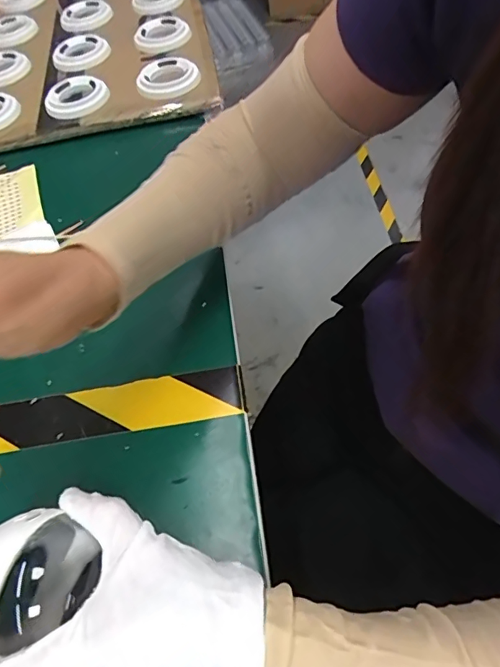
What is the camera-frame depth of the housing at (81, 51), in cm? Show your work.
Edges: (52, 60), (110, 46)
True size parallel to the image plane ≈ 7.8 cm
Apparent size = √((110 - 52)² + (60 - 46)²) = 60 px
Focal length ≈ 490 px
Depth = focal length × true size / apparent size = 490 × 7.8 / 60 = 63.7 cm
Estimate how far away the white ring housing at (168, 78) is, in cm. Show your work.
Edges: (136, 87), (198, 69)
True size parallel to the image plane ≈ 7.5 cm
Apparent size = √((198 - 136)² + (87 - 69)²) = 65 px
Depth = focal length × true size / apparent size = 490 × 7.5 / 65 = 56.5 cm
